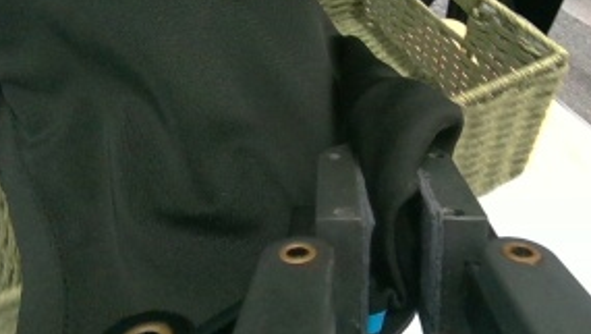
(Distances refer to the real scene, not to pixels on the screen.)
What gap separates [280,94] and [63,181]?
6.6 cm

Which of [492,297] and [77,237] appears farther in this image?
[77,237]

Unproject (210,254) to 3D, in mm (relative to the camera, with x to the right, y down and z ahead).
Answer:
(-23, 24, 127)

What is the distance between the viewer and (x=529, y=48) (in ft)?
0.94

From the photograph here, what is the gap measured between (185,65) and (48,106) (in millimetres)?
45

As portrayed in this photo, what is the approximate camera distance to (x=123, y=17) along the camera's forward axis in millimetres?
143

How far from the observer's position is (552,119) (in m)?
0.38

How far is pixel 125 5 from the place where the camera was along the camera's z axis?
0.14 metres

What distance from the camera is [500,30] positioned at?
1.008 ft

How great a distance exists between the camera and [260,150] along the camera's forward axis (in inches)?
5.07

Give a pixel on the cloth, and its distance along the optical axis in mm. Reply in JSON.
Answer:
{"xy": [397, 156], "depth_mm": 87}

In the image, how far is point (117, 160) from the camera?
0.13m

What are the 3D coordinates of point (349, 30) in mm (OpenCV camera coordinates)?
(59, -148, 481)

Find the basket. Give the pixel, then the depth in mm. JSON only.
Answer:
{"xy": [440, 21], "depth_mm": 372}

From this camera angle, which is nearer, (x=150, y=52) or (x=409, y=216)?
(x=409, y=216)

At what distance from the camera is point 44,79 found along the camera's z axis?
14.6cm

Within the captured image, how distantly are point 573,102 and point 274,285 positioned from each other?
4.813ft

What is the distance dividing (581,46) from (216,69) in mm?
1642

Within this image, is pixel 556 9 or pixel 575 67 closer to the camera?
pixel 556 9
